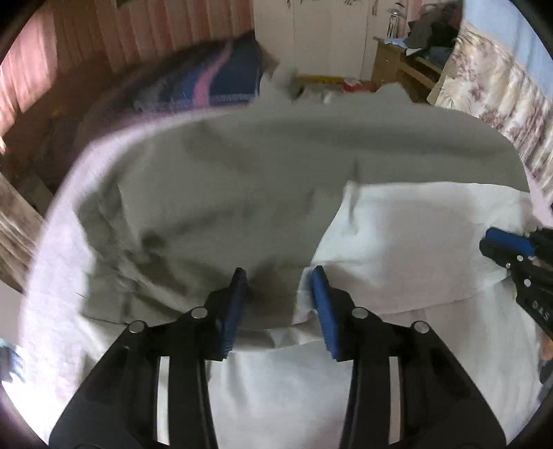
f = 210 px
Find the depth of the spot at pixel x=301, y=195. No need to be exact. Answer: Its depth is about 133 millimetres.
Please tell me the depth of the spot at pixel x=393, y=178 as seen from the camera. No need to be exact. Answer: 138 millimetres from the camera.
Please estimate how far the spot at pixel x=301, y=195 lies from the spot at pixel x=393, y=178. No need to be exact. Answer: About 73 millimetres.
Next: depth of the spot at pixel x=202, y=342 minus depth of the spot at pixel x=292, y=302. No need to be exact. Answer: Around -51 millimetres, I think.
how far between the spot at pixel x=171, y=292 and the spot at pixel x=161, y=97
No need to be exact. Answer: My estimate is 1139 millimetres.
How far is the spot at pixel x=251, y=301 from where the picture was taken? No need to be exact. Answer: About 116 millimetres from the camera.
